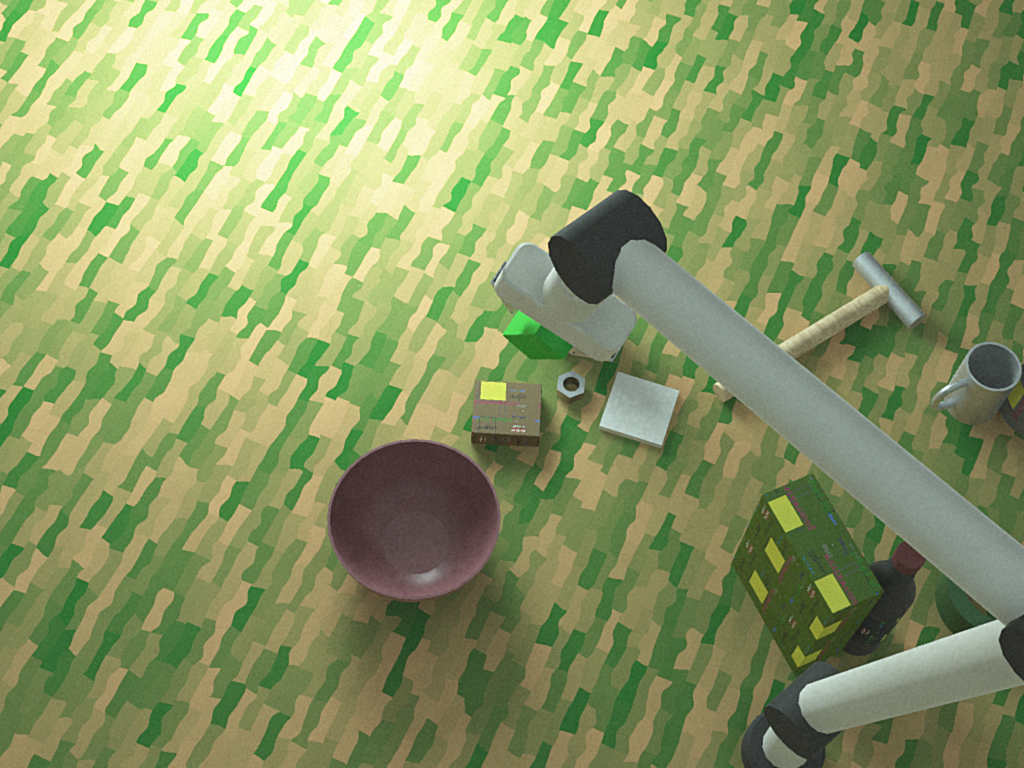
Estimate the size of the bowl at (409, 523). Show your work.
True span ≈ 18.7 cm
Edges: (354, 579), (473, 460)
Span in the image = sqrt((473 - 354)^2 + (579 - 460)^2) = 168 px
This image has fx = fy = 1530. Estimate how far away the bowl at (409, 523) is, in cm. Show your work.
Depth = focal length * true span / span in the image = 1530 * 18.7 / 168 = 170.3 cm
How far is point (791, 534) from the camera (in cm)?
156.5
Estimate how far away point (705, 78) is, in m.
2.088
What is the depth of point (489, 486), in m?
1.710
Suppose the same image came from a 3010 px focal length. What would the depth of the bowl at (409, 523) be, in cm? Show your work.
Depth = focal length * true span / span in the image = 3010 * 18.7 / 168 = 335.0 cm
